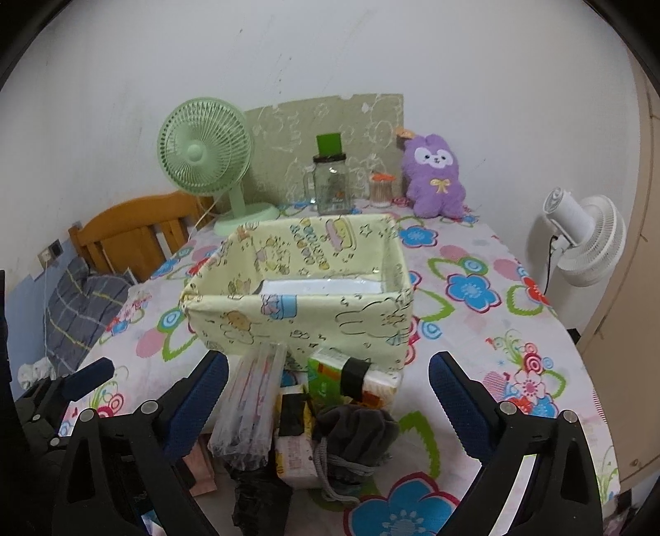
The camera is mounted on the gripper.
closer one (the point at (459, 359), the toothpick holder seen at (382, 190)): the point at (459, 359)
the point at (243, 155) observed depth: 0.429 meters
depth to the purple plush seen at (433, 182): 0.475 meters
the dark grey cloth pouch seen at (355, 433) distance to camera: 0.143 meters
